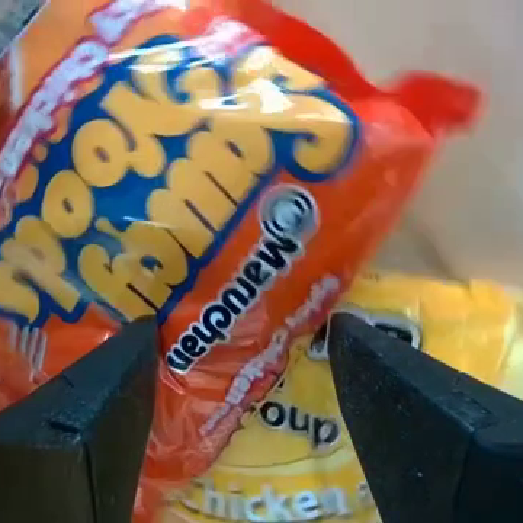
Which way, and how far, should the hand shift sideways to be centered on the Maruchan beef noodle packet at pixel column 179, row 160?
Something like 0.017 m left.
